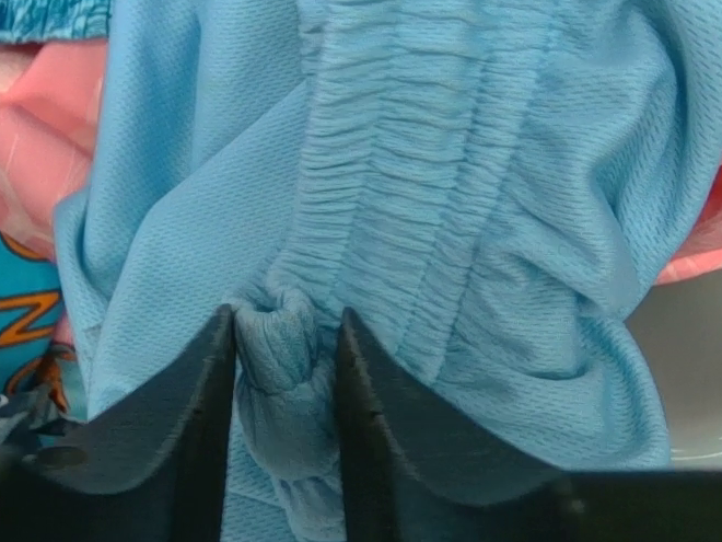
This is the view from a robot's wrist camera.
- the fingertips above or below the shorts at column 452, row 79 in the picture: Below
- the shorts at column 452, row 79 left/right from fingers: Right by 30 mm
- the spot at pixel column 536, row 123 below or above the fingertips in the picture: Above
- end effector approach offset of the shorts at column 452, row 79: 24 mm
